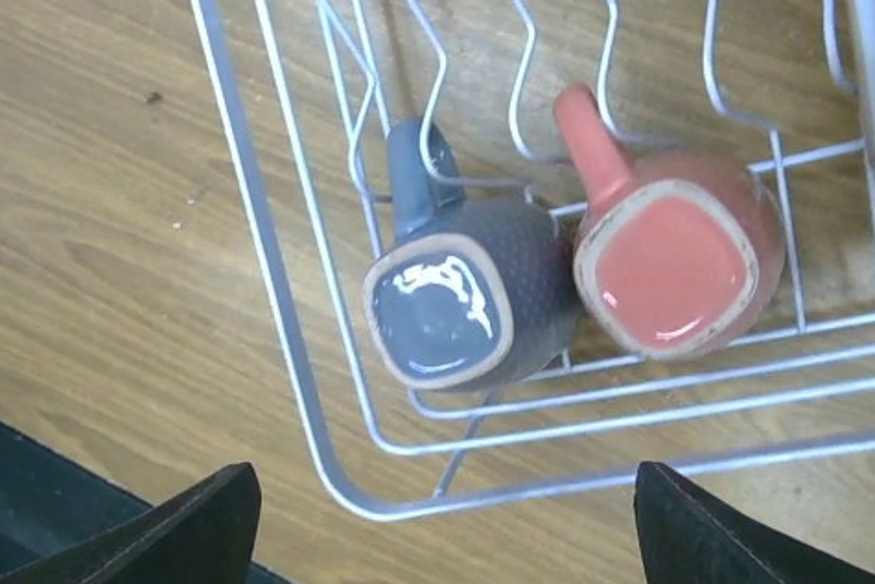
the cup at (x=678, y=253) L/R: right
measured fingertip distance to the grey textured mug: 0.067 m
